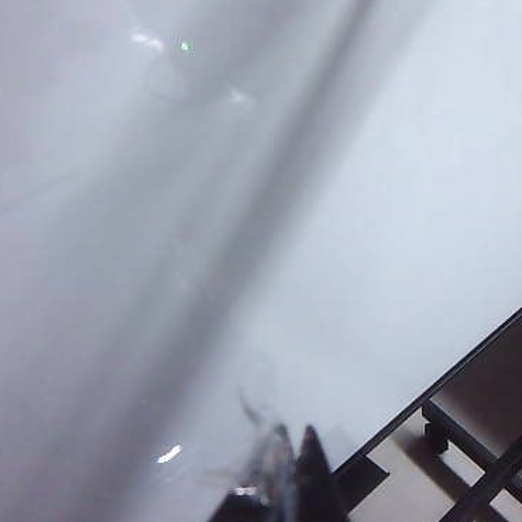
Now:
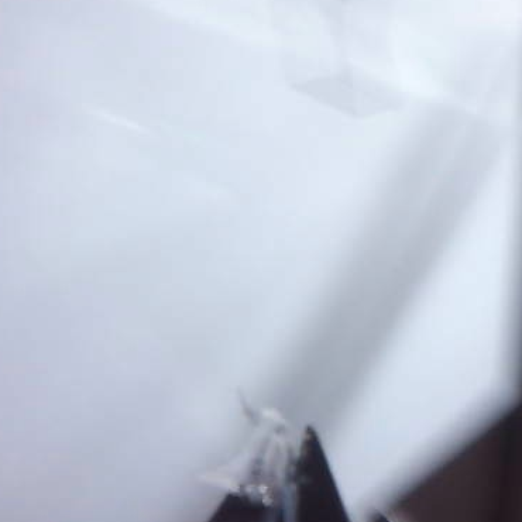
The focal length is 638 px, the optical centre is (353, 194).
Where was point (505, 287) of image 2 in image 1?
out of view
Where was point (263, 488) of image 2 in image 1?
on the gripper
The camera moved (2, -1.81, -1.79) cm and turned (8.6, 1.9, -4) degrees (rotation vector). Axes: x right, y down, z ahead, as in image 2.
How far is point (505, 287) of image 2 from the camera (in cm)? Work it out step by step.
Match in image 1: out of view, so can't triangulate
Depth ≈ 67.7 cm
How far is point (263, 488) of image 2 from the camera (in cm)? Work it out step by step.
Match in image 1: it moves with the camera, so can't triangulate
Depth ≈ 8.2 cm
